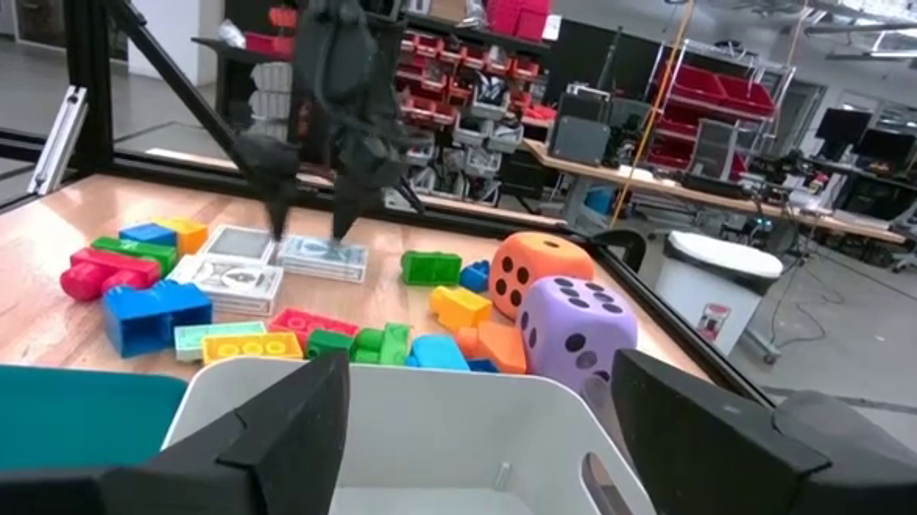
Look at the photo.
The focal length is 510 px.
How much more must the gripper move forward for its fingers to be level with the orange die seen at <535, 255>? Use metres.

0.376 meters

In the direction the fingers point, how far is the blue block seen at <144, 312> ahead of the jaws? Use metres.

0.223 meters

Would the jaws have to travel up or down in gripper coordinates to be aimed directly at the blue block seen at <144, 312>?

Down

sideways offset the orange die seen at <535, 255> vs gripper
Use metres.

0.086 meters right

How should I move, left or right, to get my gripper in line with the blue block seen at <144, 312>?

Left

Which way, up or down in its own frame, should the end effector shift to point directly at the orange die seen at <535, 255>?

Down

